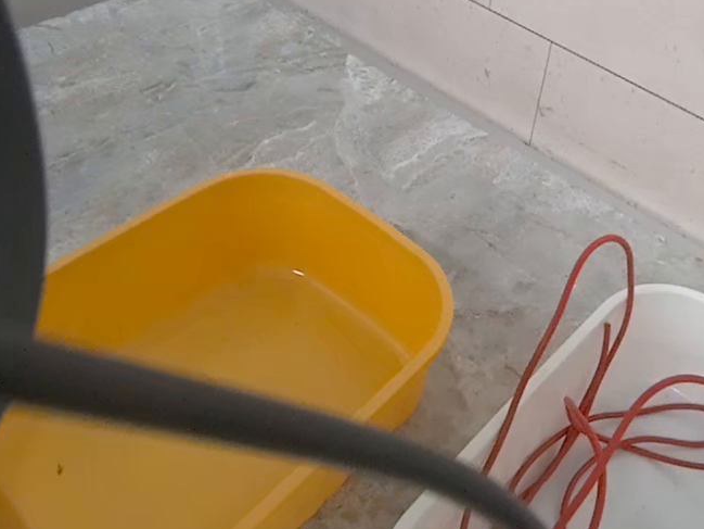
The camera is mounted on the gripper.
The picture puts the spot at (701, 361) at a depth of 37.2 centimeters.
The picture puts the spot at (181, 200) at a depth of 40.9 centimeters.
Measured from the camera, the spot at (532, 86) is 56.6 centimeters away.
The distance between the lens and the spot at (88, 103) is 58.1 centimeters.
